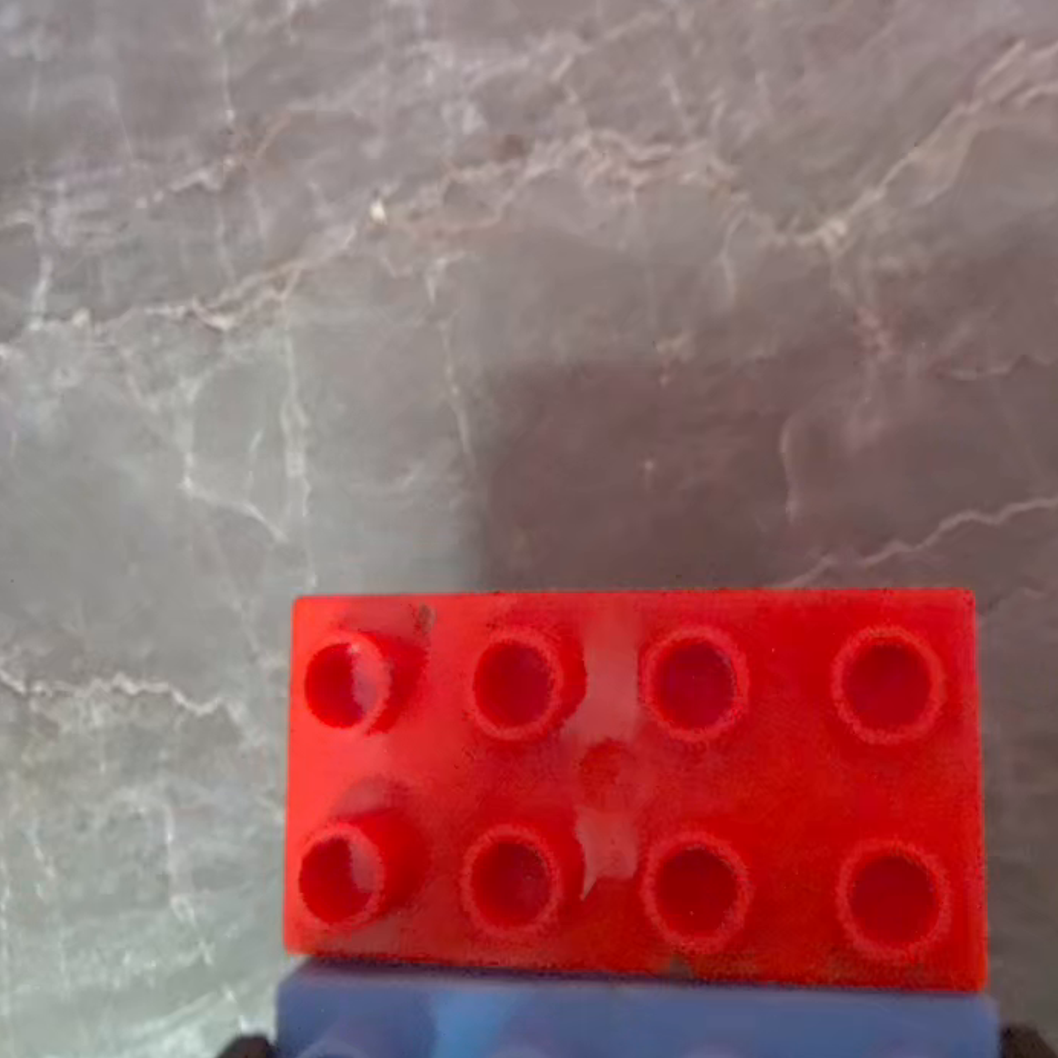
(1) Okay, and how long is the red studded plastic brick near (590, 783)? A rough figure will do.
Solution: Probably 0.06 meters.
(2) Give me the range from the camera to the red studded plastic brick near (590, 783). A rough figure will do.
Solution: Close to 0.09 meters.
